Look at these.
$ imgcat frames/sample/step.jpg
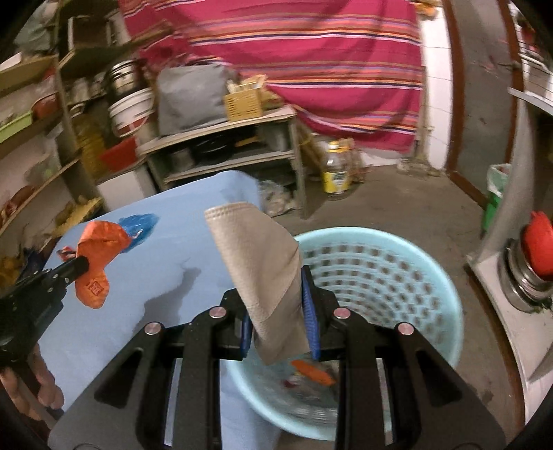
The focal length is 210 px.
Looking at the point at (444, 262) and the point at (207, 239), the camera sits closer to the point at (207, 239).
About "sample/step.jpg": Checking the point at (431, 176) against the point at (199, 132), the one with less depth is the point at (199, 132).
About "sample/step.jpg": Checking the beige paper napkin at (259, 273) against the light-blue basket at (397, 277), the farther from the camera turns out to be the light-blue basket.
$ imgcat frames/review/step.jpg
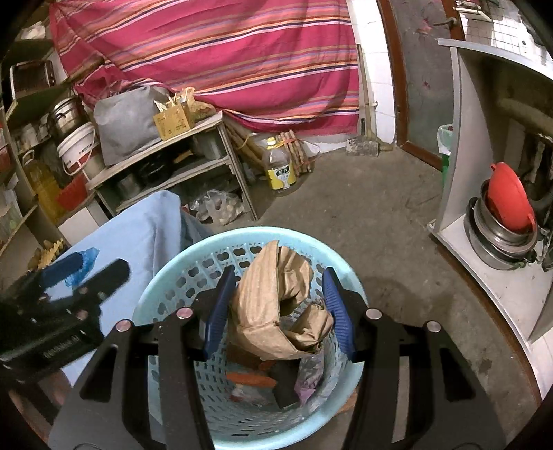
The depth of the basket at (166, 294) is 24.0 cm.
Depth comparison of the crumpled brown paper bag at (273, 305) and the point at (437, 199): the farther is the point at (437, 199).
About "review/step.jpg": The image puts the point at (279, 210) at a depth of 116.7 cm.
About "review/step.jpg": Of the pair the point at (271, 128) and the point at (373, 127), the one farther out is the point at (373, 127).
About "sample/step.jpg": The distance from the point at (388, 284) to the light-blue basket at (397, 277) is 2.3 cm.
